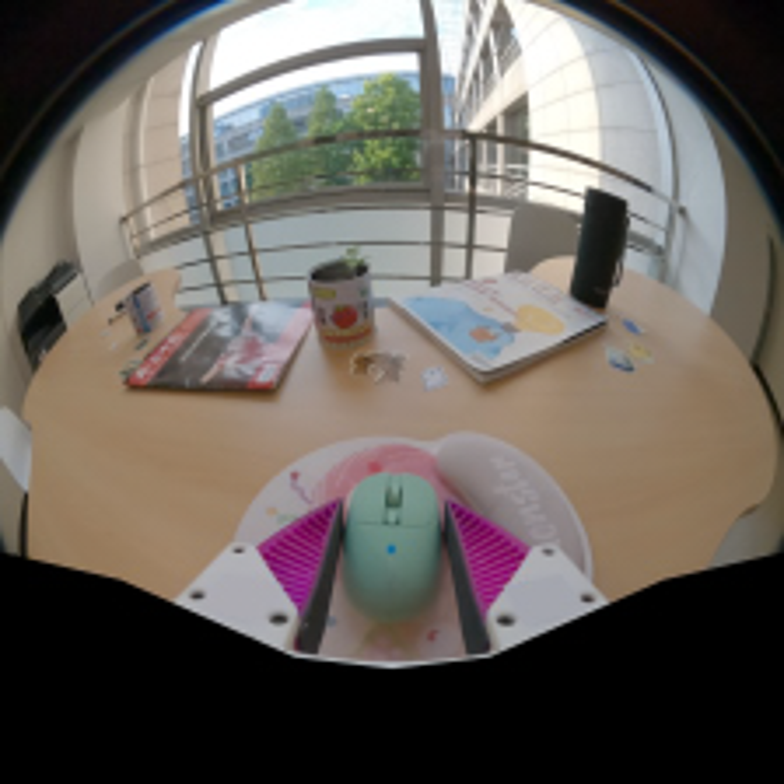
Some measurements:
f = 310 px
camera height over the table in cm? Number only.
20.3
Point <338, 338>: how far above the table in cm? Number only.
1.7
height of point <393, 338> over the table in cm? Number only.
0.0
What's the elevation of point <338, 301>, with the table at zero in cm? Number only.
6.3
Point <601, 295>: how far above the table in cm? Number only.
2.8
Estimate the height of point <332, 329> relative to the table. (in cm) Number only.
2.9
